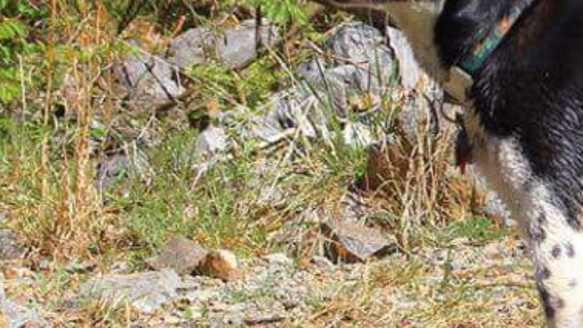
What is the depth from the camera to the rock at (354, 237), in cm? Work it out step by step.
Edges: (323, 239), (396, 239)
Actual size across the line of sight ≈ 33.6 cm
Size in pixels = 396 - 323 = 73 px
Focal length ≈ 2160 px
Depth = focal length * actual size / size in pixels = 2160 * 33.6 / 73 = 994.2 cm
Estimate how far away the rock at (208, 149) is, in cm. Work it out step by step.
Edges: (211, 124), (210, 167)
Actual size across the line of sight ≈ 22.1 cm
Size in pixels = sqrt((211 - 210)^2 + (167 - 124)^2) = 43 px
Depth = focal length * actual size / size in pixels = 2160 * 22.1 / 43 = 1110.1 cm
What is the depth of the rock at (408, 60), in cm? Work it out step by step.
Edges: (388, 27), (427, 90)
Actual size across the line of sight ≈ 36.3 cm
Size in pixels = sqrt((427 - 388)^2 + (90 - 27)^2) = 74 px
Depth = focal length * actual size / size in pixels = 2160 * 36.3 / 74 = 1059.6 cm
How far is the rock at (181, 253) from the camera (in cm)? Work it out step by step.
Edges: (157, 250), (205, 261)
Actual size across the line of sight ≈ 22.4 cm
Size in pixels = sqrt((205 - 157)^2 + (261 - 250)^2) = 49 px
Depth = focal length * actual size / size in pixels = 2160 * 22.4 / 49 = 987.4 cm
